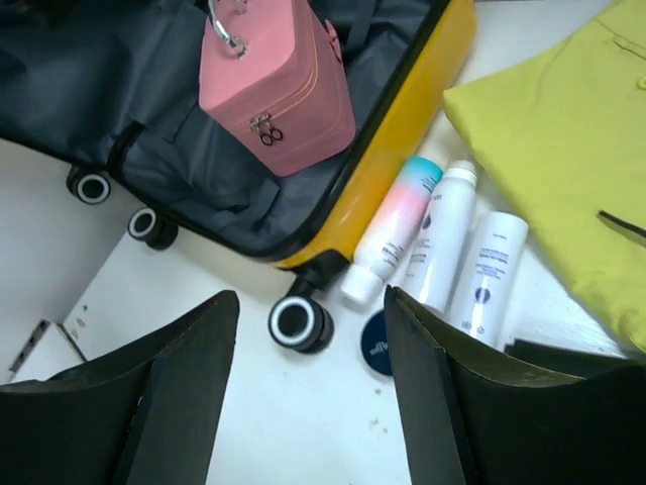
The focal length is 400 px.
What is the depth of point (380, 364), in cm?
35.6
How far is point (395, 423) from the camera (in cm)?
35.0
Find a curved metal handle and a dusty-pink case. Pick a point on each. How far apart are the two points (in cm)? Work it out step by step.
Curved metal handle: at (232, 40), depth ≈ 40.0 cm
Dusty-pink case: at (279, 96), depth ≈ 39.3 cm
Offset across the image ≈ 7.6 cm
Depth offset = 40.0 - 39.3 = 0.7 cm
Distance = √(offset across the image² + depth offset²) = √(7.6² + 0.7²) = 7.6 cm
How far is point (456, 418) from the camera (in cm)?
6.9
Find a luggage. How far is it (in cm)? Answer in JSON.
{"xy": [117, 61], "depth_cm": 60.1}
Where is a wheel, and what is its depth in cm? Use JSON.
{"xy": [148, 227], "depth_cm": 58.6}
